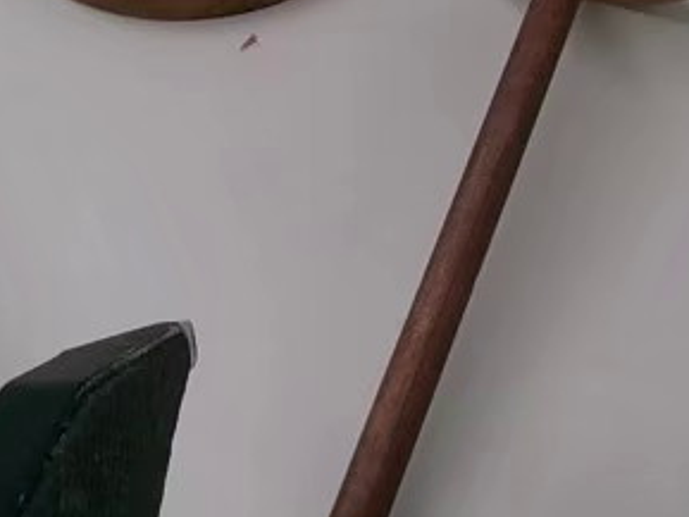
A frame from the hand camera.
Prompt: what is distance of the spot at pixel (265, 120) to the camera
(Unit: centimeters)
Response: 26.3

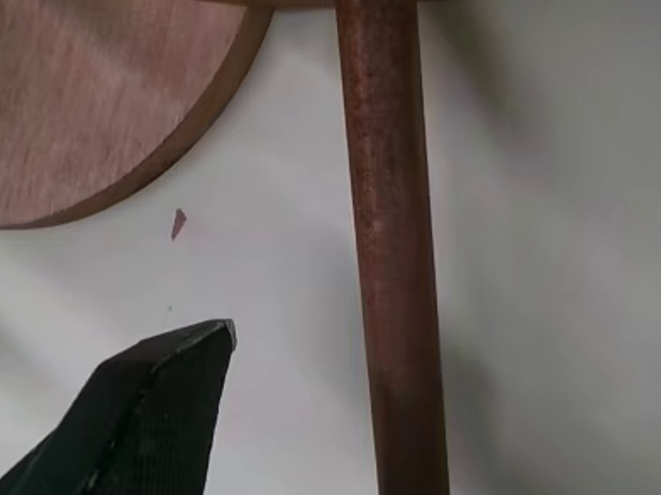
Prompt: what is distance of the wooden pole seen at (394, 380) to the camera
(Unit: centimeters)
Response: 9.8

